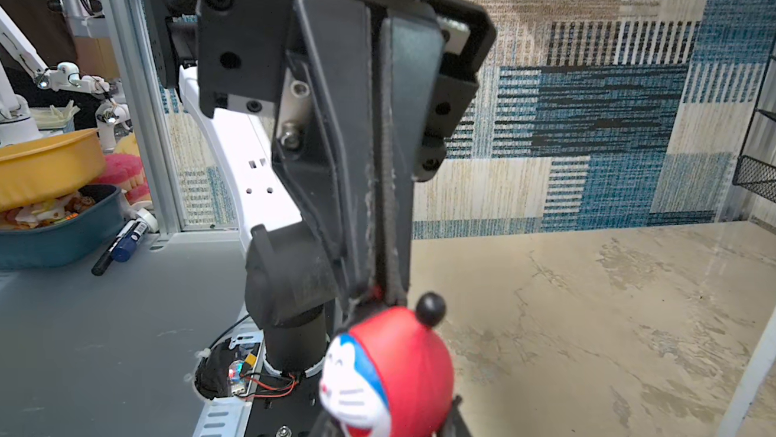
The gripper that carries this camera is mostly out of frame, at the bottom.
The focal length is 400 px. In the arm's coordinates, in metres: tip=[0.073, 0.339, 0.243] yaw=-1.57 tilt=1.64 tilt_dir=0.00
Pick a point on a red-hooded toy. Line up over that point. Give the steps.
Red-hooded toy: pixel (400, 379)
Where the gripper would land: (385, 434)
Offset right in the picture ≈ 0.003 m
Offset up in the picture ≈ -0.008 m, after correcting for the viewing angle (in raw pixels, the point is above the landing spot)
Picture right, in the arm's axes = (cos(yaw), sin(yaw)) = (cos(-1.57), sin(-1.57)) = (0.001, -1.000)
Picture up, in the arm's axes = (-sin(yaw), cos(yaw)) = (1.000, 0.001)
Move = offset right × picture right + offset up × picture up = 0.003 × (0.001, -1.000) + (-0.008) × (1.000, 0.001) = (-0.008, -0.003) m
New position = tip + move = (0.073, 0.339) + (-0.008, -0.003) = (0.065, 0.336) m
Distance to move = √((-0.008)² + (-0.003)²) = 0.009 m
Lined up already (within 0.02 m)? 0.009 < 0.02, so yes
